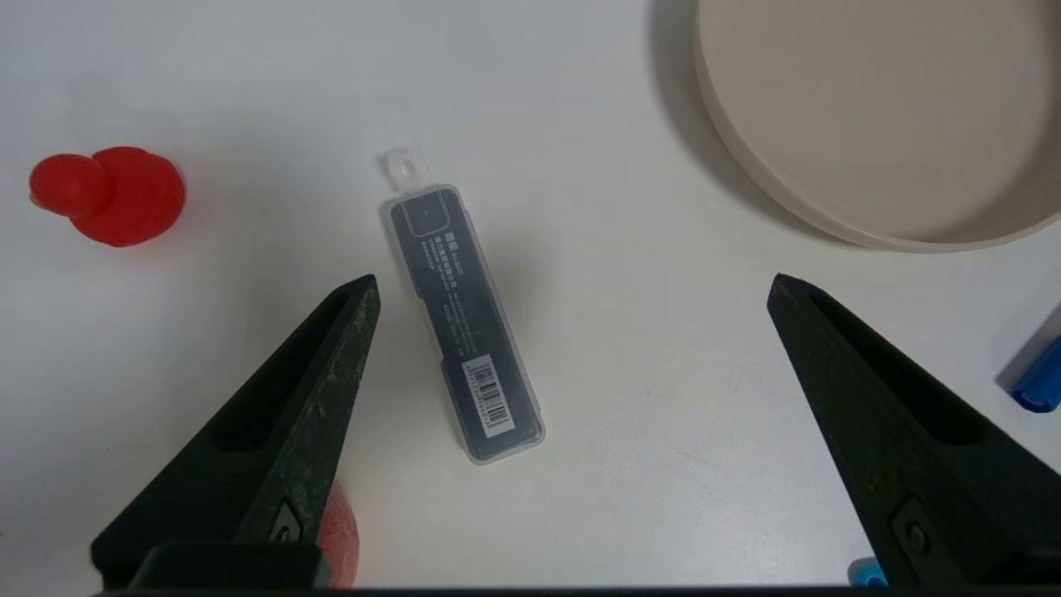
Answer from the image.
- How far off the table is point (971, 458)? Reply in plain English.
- Relative to the table, the height of point (971, 458) is 18.8 cm.
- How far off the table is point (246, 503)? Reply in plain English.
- Relative to the table, the height of point (246, 503) is 19.0 cm.
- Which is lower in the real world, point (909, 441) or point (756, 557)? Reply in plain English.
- The one that's lower is point (756, 557).
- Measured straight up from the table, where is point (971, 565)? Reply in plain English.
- Point (971, 565) is 19.1 cm above the table.
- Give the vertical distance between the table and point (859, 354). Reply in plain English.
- Point (859, 354) is 17.0 cm above the table.
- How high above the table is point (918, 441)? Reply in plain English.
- Measured up from the table, point (918, 441) is at 18.5 cm.
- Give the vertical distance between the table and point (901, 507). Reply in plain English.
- Point (901, 507) is 17.9 cm above the table.
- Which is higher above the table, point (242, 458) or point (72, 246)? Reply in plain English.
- Of point (242, 458) and point (72, 246), point (242, 458) is higher.
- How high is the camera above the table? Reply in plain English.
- The camera is 25.9 cm above the table.
